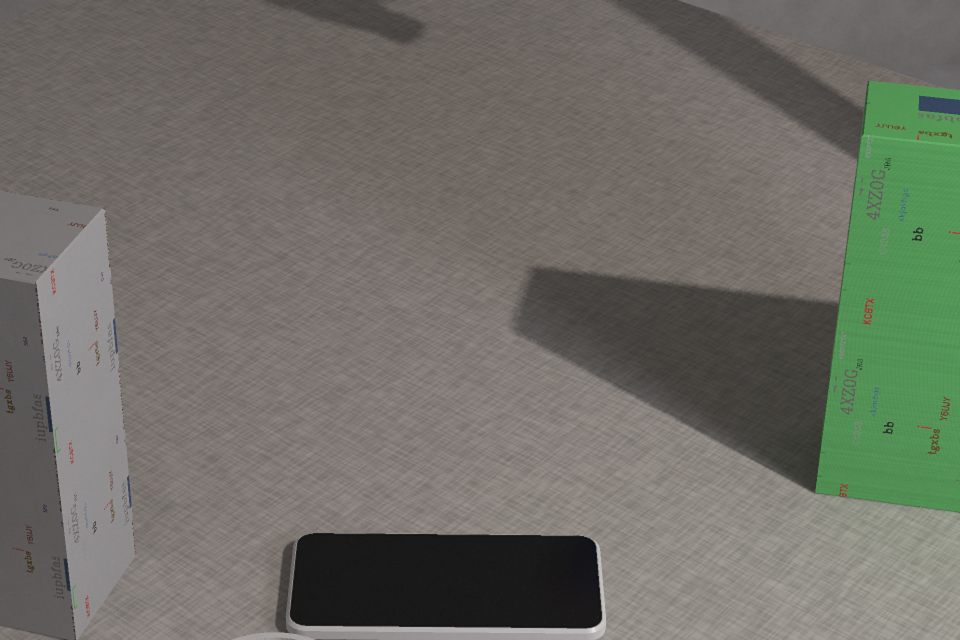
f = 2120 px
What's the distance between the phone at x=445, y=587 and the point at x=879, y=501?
241 mm
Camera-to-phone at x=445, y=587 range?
1035 mm
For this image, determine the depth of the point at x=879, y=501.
1112 mm
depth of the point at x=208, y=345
1225 mm
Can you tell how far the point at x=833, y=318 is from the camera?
1262 mm
